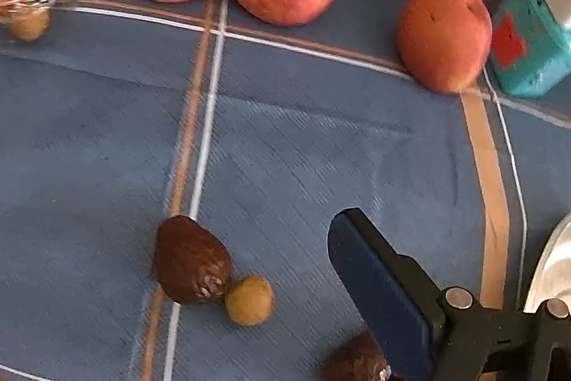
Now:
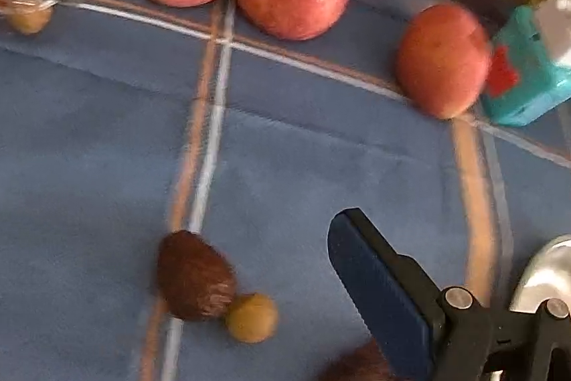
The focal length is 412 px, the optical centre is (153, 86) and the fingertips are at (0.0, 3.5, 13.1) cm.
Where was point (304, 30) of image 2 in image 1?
[297, 14]
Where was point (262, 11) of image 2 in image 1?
[252, 0]
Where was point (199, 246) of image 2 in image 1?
[191, 231]
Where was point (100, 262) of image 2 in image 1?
[101, 250]
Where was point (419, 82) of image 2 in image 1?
[420, 57]
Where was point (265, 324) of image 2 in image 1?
[262, 306]
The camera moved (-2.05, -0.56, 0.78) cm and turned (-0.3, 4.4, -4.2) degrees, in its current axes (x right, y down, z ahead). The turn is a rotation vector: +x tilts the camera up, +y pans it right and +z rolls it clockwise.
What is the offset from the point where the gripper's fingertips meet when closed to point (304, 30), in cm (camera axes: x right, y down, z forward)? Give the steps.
In image 1: (297, 14)
Lens distortion: small
Corrected for the turn = (297, 14) rotated by (0.3, -4.4, 4.2) degrees = (267, 23)
Disparity in x = 267 − 304 = -37 px
Pixels from centre = 267 − 153 = 114 px
Depth = (focal length × move right − pixels from centre × move ahead) / disparity = (412 × (-2.05) − 114 × 0.78) / (-37) = (-844.6 − 88.92) / (-37) = -933.52 / (-37) = 25.2 cm
Right of the camera ≈ 9.7 cm
Down from the camera ≈ -3.6 cm
From the fingertips = (right, down, depth) − fingertips = (9.7, -3.6, 25.2) − (0.0, 3.5, 13.1) = (9.7, -7.1, 12.1) cm
Between the fingers? no
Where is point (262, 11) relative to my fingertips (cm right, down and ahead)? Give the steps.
In image 1: (252, 0)
Lens distortion: small
Corrected for the turn = (252, 0) rotated by (0.3, -4.4, 4.2) degrees = (225, 5)
Disparity in x = 225 − 262 = -37 px
Pixels from centre = 225 − 153 = 72 px
Depth = (focal length × move right − pixels from centre × move ahead) / disparity = (412 × (-2.05) − 72 × 0.78) / (-37) = (-844.6 − 56.16) / (-37) = -900.76 / (-37) = 24.3 cm
Right of the camera ≈ 6.7 cm
Down from the camera ≈ -4.6 cm
From the fingertips = (right, down, depth) − fingertips = (6.7, -4.6, 24.3) − (0.0, 3.5, 13.1) = (6.7, -8.1, 11.2) cm
Between the fingers? no
